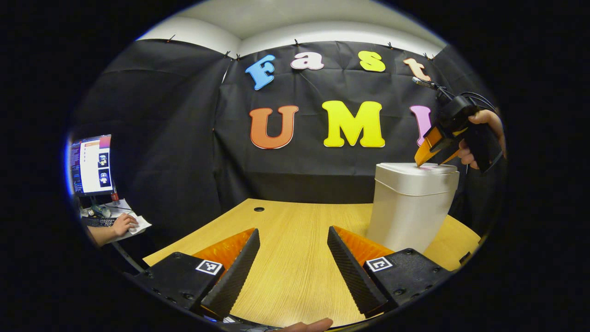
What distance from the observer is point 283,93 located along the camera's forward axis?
0.768 m

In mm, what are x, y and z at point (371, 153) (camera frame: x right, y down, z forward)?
(413, -93, 700)

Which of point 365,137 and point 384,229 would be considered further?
point 365,137

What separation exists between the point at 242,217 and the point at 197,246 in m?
0.255

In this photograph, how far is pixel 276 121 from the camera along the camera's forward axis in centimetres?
77.7

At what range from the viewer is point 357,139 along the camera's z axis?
71.2cm

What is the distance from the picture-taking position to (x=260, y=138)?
2.597 feet

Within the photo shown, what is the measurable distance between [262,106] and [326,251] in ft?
2.813

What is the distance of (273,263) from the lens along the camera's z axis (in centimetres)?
29.5

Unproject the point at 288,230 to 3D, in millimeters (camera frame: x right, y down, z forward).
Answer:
(-17, 242, 473)

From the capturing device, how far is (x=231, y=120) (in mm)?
812

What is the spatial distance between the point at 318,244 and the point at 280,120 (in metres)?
0.698

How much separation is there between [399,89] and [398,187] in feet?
2.964

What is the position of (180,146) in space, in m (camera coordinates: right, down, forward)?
(-0.616, -0.141, 0.624)

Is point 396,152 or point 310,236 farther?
point 396,152

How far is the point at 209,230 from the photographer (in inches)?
16.40

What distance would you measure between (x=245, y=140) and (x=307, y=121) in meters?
0.370

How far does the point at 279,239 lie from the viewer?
0.414 m

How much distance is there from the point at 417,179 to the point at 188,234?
102.0cm

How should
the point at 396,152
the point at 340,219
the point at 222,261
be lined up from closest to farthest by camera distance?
the point at 222,261 → the point at 340,219 → the point at 396,152

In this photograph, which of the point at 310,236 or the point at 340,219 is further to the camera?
the point at 340,219

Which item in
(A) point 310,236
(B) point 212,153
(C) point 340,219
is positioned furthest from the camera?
(B) point 212,153

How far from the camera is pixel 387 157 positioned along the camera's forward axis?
68.4cm
